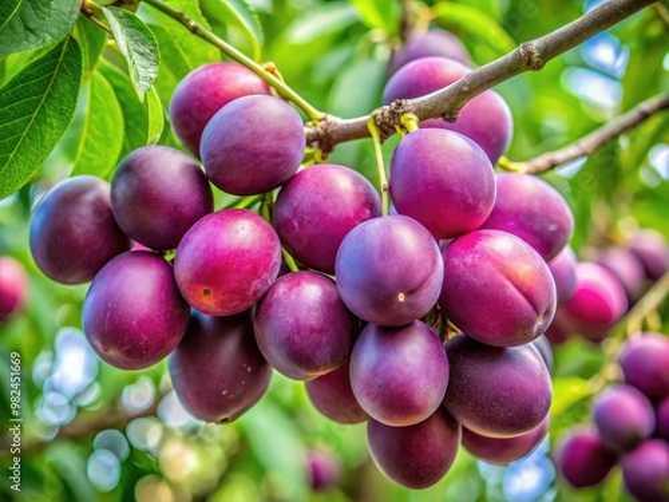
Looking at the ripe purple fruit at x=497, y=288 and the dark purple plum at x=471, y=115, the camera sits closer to the ripe purple fruit.
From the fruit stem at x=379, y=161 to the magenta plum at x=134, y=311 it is 10.0 cm.
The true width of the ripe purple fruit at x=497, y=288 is 4.3 cm.
